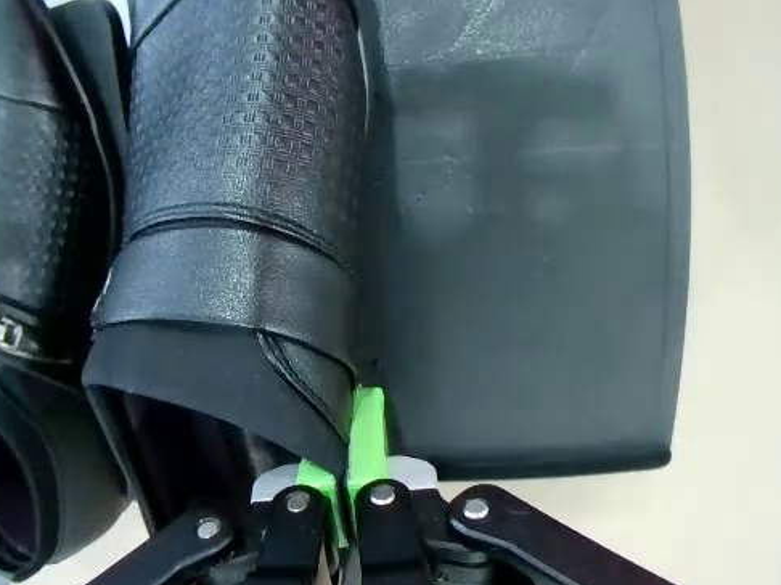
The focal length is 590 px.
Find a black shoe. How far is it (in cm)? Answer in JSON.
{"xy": [245, 143], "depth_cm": 12.7}
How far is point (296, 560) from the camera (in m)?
0.09
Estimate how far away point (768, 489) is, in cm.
26.7
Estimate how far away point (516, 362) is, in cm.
23.1
